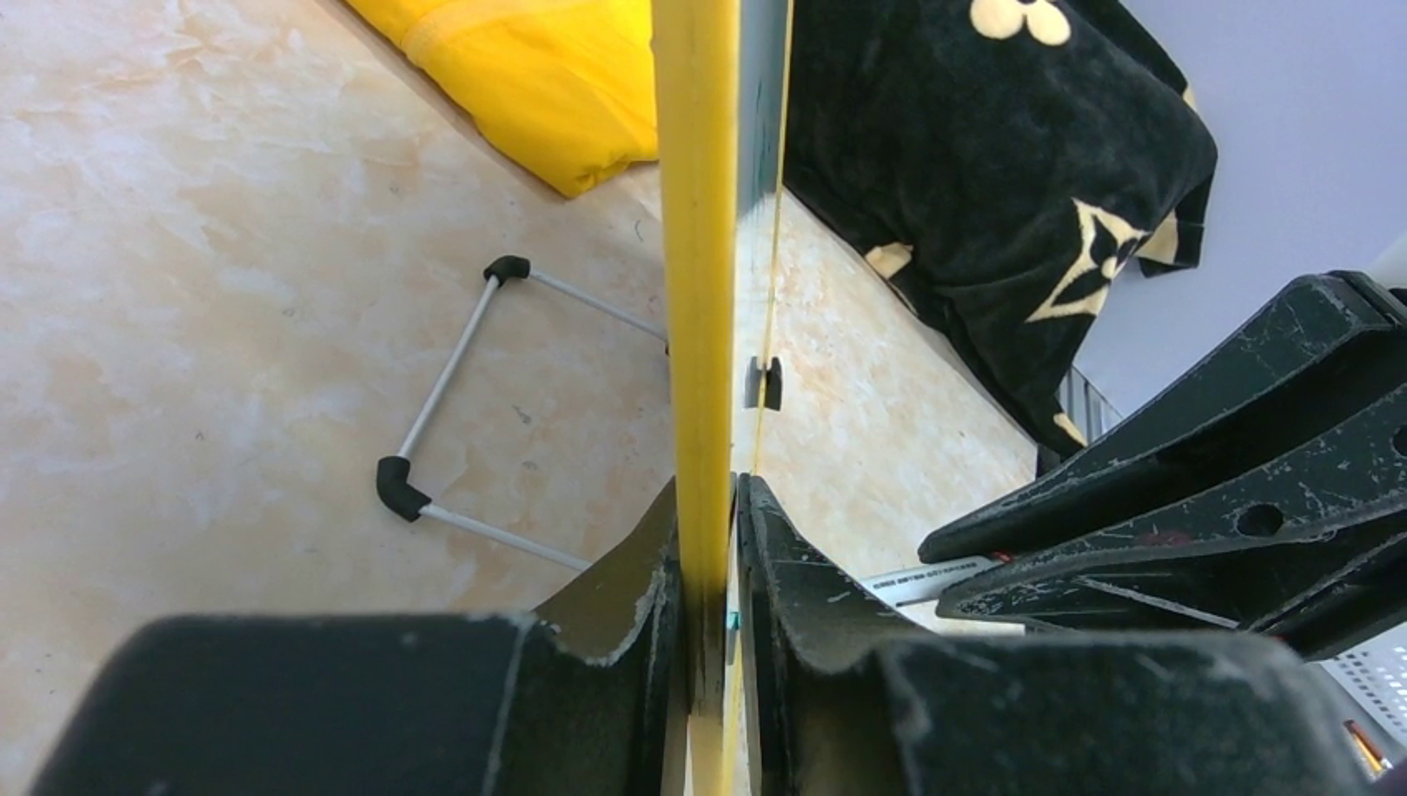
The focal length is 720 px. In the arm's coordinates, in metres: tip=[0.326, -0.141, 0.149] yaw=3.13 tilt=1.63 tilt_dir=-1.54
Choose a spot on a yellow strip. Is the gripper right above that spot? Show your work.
Yellow strip: at (691, 174)
Going straight down, the gripper lands at: (487, 713)
Error right in the image ≈ -0.048 m (measured parallel to the ground, though from here the point appears right of the landing spot)
Error up in the image ≈ -0.030 m (measured parallel to the ground, though from here the point appears above the landing spot)
Image right, in the arm's axes = (cos(yaw), sin(yaw)) = (cos(3.13), sin(3.13)) = (-1.000, 0.012)
Image up, in the arm's axes = (-sin(yaw), cos(yaw)) = (-0.012, -1.000)
Move = error right × image right + error up × image up = -0.048 × (-1.000, 0.012) + (-0.030) × (-0.012, -1.000) = (0.048, 0.029) m
Goal = tip + move = (0.326, -0.141) + (0.048, 0.029) = (0.374, -0.112) m
Distance to move = √(0.048² + 0.029²) = 0.056 m
Lined up (within 0.02 m)? 0.056 ≥ 0.02, so no
